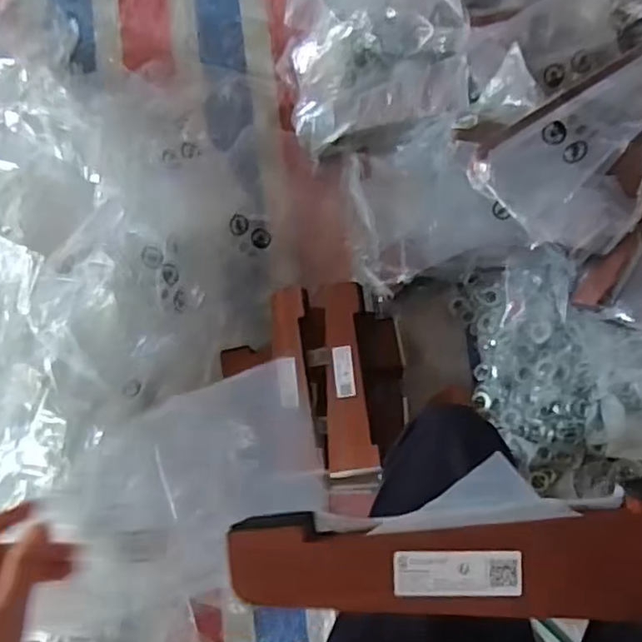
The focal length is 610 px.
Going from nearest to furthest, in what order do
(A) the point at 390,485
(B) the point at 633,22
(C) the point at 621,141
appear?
(A) the point at 390,485 < (C) the point at 621,141 < (B) the point at 633,22

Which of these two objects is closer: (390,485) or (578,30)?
(390,485)

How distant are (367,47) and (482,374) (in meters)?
0.57

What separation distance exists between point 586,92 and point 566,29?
0.704 feet

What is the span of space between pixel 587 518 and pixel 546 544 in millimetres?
31

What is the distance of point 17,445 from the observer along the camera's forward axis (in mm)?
912

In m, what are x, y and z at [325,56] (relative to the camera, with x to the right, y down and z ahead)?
(0.016, -0.425, 1.190)

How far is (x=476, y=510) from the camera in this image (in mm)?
386

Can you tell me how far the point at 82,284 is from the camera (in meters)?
0.97

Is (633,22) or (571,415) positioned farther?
(633,22)

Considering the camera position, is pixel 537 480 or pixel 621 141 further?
pixel 537 480

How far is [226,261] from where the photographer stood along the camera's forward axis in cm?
107.1

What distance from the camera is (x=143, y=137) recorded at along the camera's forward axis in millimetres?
1073

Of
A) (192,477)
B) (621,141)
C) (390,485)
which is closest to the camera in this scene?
(390,485)

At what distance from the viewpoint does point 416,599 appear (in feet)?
1.19

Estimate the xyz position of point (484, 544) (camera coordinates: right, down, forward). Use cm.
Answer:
(10.7, 14.6, 37.0)

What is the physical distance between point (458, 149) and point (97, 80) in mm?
628

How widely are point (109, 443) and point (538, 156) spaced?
740 millimetres

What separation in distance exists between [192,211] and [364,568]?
0.78 meters

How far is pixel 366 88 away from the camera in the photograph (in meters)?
1.14

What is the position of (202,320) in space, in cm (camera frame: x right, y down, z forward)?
(-18.2, 1.4, 101.0)

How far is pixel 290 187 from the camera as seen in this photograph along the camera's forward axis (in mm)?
1158

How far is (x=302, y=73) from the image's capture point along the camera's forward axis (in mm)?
1225
